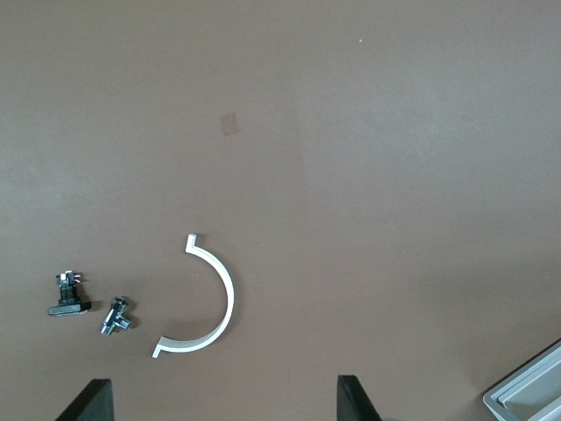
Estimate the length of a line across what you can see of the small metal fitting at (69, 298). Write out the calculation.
True size: about 6.4 cm
Edge pixels: (69, 271), (69, 314)
Size in the image = 314 - 271 = 43 px
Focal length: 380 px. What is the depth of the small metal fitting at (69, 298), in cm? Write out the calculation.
Depth = focal length * true size / size in the image = 380 * 6.4 / 43 = 56.6 cm
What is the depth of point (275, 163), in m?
0.553
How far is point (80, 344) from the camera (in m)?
0.595
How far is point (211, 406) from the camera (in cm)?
60.3
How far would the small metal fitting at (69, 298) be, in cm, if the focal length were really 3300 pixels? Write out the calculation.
Depth = focal length * true size / size in the image = 3300 * 6.4 / 43 = 491.2 cm
